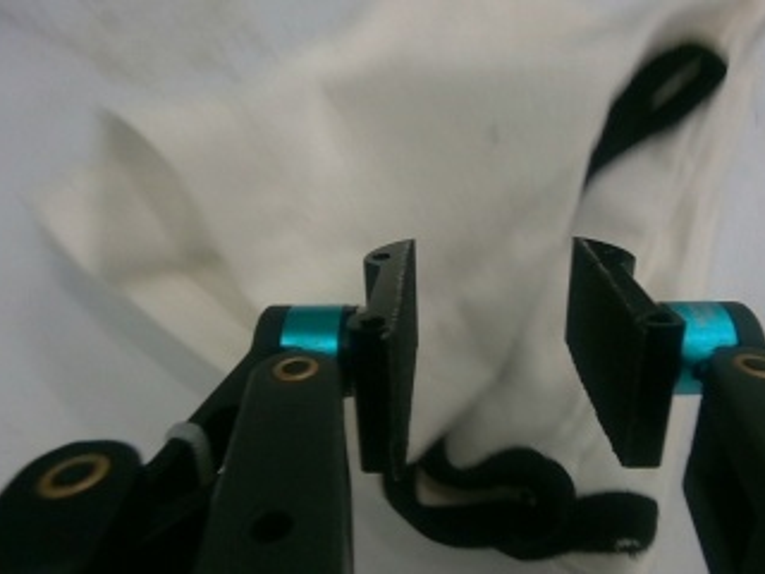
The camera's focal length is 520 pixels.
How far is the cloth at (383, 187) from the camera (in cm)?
17.9
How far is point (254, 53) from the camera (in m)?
0.209
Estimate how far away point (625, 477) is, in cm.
12.4
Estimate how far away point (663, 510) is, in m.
0.122
